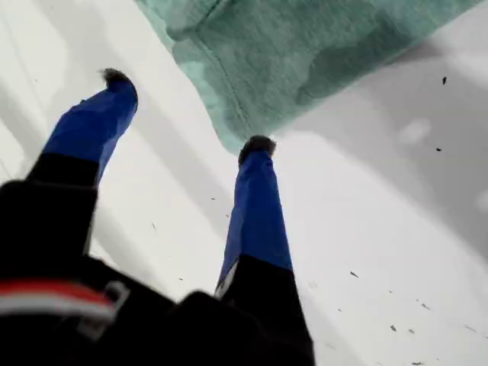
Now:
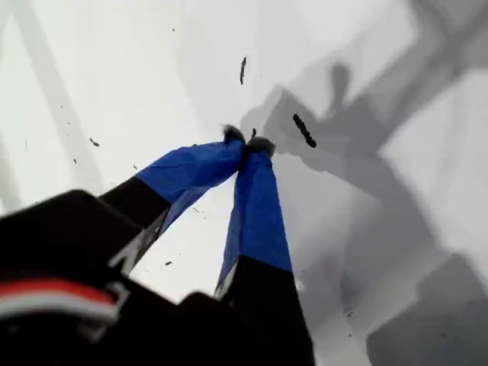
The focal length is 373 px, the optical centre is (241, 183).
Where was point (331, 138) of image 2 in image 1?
out of view
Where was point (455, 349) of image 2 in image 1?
out of view
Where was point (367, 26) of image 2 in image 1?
out of view
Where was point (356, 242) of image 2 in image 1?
out of view
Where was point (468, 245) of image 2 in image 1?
out of view
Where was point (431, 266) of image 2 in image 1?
out of view
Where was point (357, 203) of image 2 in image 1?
out of view
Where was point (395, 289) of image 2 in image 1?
out of view
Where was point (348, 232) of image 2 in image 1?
out of view
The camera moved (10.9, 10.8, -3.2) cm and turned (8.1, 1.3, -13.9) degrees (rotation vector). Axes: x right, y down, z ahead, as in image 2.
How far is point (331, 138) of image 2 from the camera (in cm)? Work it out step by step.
Match in image 1: out of view, so can't triangulate
Depth ≈ 14.6 cm
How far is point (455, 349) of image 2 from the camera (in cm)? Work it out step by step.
Match in image 1: out of view, so can't triangulate
Depth ≈ 13.9 cm
